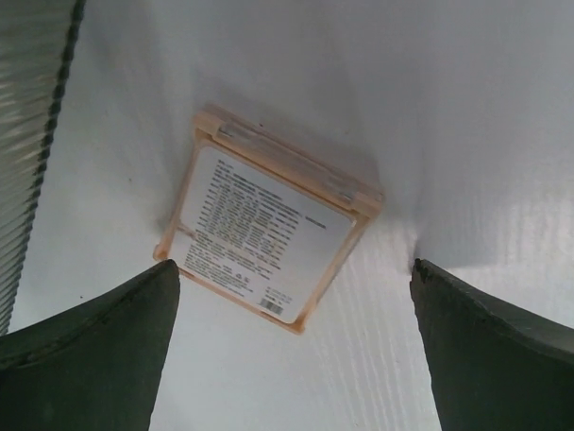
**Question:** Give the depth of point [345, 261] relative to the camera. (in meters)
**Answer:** Approximately 0.157 m.

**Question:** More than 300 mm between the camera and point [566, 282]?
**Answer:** Nope.

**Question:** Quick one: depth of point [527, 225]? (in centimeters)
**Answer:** Approximately 13.0 cm.

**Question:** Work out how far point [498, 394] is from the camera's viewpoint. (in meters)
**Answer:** Approximately 0.083 m.

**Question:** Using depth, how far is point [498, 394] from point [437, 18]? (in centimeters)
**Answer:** Approximately 9.6 cm.

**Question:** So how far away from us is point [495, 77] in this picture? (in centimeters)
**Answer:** Approximately 11.3 cm.

